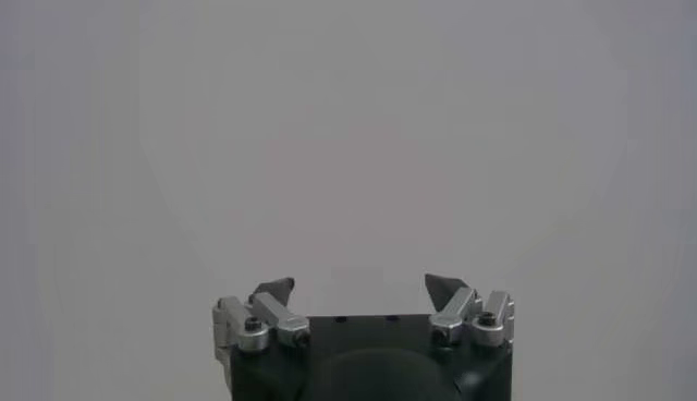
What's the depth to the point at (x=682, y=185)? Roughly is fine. Approx. 47cm
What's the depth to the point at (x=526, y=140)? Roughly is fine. Approx. 46cm
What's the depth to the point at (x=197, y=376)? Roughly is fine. Approx. 45cm
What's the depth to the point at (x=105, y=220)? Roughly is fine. Approx. 49cm
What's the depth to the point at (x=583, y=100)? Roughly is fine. Approx. 47cm
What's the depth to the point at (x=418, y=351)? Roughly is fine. Approx. 15cm
